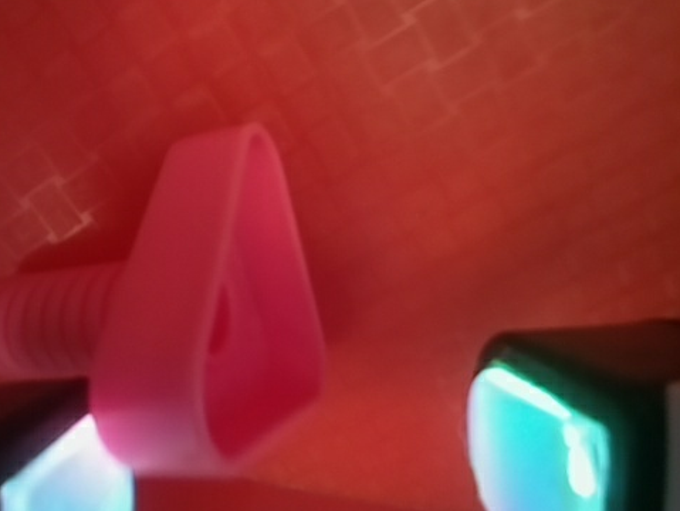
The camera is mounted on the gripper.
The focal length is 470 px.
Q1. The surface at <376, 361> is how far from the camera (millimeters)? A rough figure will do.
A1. The depth is 93 mm.

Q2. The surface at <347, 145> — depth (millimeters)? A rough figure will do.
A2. It's roughly 77 mm from the lens.

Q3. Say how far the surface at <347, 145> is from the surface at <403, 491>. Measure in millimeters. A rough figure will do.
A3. It's about 78 mm.

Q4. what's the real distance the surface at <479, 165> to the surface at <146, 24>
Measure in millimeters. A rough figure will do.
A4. 58 mm or so.

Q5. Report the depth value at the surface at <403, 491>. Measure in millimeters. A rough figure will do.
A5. It's about 106 mm away.

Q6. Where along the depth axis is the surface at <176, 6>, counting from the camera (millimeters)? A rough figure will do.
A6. Close to 68 mm.

